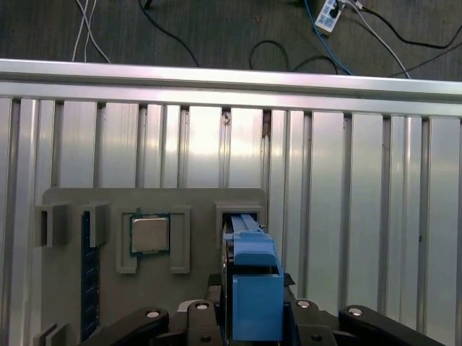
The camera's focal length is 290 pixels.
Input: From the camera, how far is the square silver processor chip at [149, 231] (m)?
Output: Approx. 0.253 meters.
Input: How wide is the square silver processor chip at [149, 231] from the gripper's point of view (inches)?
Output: Approx. 1.3 inches.
